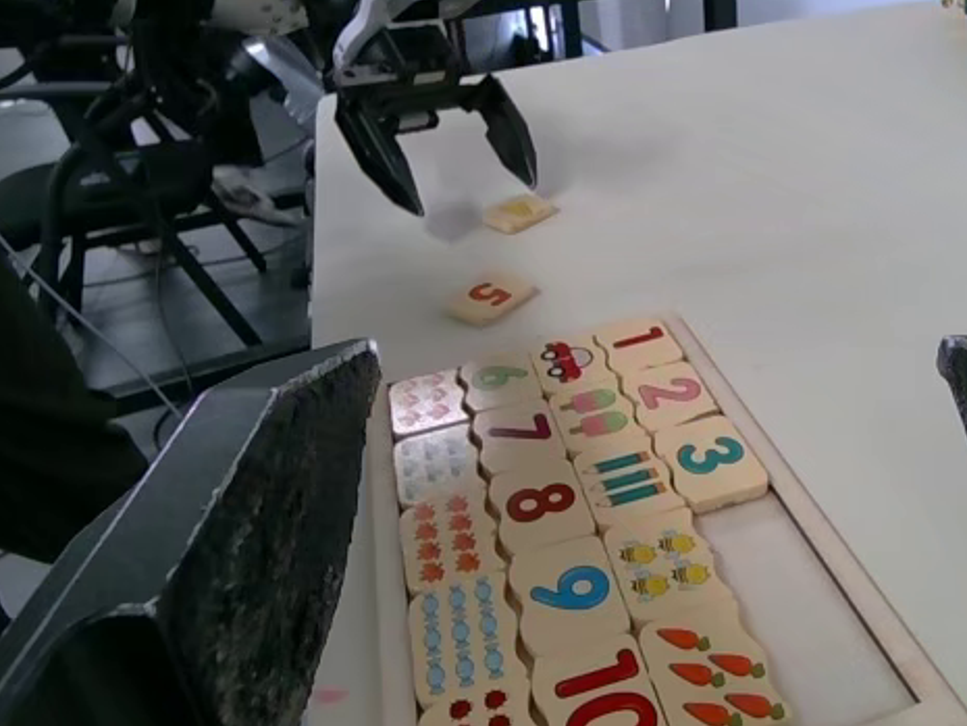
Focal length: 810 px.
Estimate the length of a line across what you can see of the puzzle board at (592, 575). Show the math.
Physical size ≈ 13.9 cm
Opposite edges: (367, 597), (849, 552)
Apparent size = √((849 − 367)² + (597 − 552)²) = 484 px
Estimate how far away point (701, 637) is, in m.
0.203
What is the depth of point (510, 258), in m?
0.416
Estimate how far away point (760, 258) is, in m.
0.380
